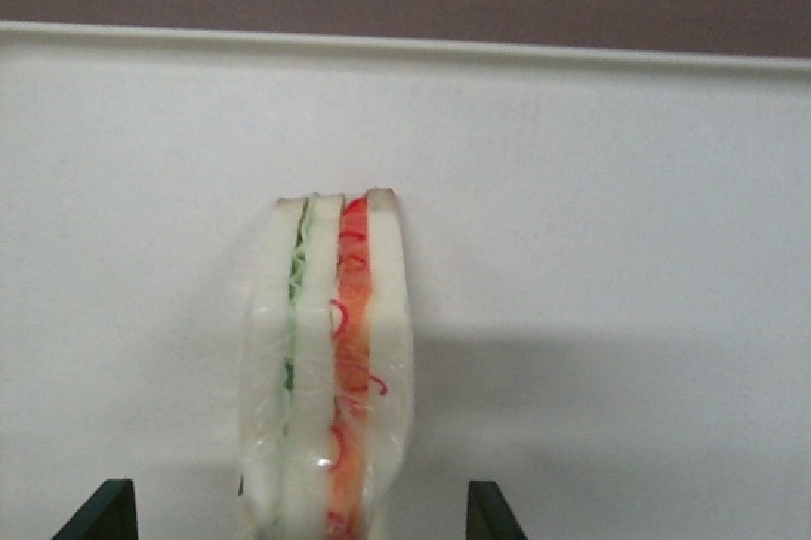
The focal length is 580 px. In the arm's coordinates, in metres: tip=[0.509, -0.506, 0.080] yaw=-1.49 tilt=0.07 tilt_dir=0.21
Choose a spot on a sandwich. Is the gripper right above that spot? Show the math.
Sandwich: at (323, 417)
Spot straight below the gripper: (306, 490)
Gap right in the image ≈ 0.006 m
Gap up in the image ≈ 0.022 m
Image right, in the arm's axes = (cos(yaw), sin(yaw)) = (cos(-1.49), sin(-1.49)) = (0.081, -0.997)
Image up, in the arm's axes = (-sin(yaw), cos(yaw)) = (0.997, 0.081)
Move = gap right × image right + gap up × image up = 0.006 × (0.081, -0.997) + 0.022 × (0.997, 0.081) = (0.022, -0.004) m
Target = tip + move = (0.509, -0.506) + (0.022, -0.004) = (0.531, -0.510) m
Distance to move = √(0.022² + (-0.004)²) = 0.022 m
Lined up (within 0.02 m)? 0.022 ≥ 0.02, so no
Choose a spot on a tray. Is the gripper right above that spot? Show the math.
Tray: at (611, 240)
Spot straight below the gripper: (306, 490)
Gap right in the image ≈ 0.117 m
Gap up in the image ≈ 0.071 m
Image right, in the arm's axes = (cos(yaw), sin(yaw)) = (cos(-1.49), sin(-1.49)) = (0.081, -0.997)
Image up, in the arm's axes = (-sin(yaw), cos(yaw)) = (0.997, 0.081)
Move = gap right × image right + gap up × image up = 0.117 × (0.081, -0.997) + 0.071 × (0.997, 0.081) = (0.080, -0.111) m
Target = tip + move = (0.509, -0.506) + (0.080, -0.111) = (0.589, -0.617) m
Distance to move = √(0.080² + (-0.111)²) = 0.137 m
Lined up (within 0.02 m)? 0.137 ≥ 0.02, so no
